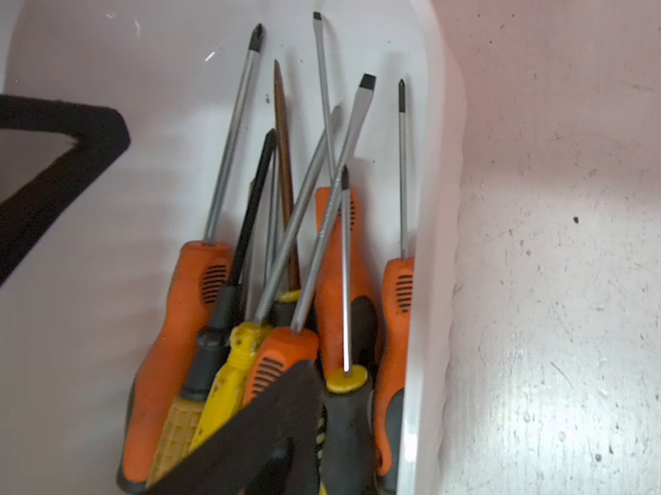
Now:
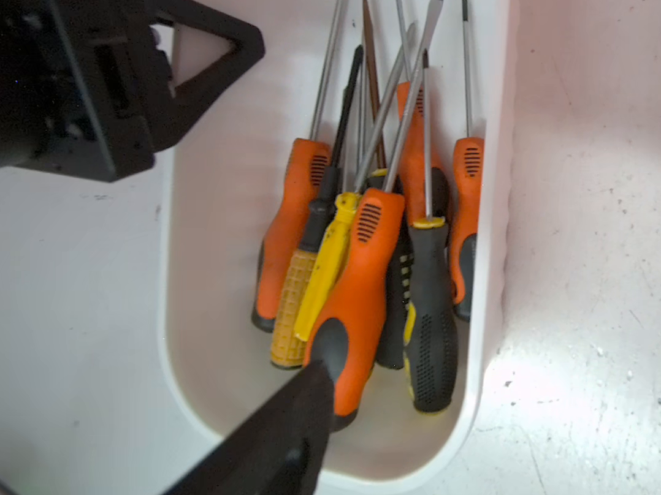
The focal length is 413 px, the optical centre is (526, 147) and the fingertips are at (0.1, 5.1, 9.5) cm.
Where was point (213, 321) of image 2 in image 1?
[59, 488]
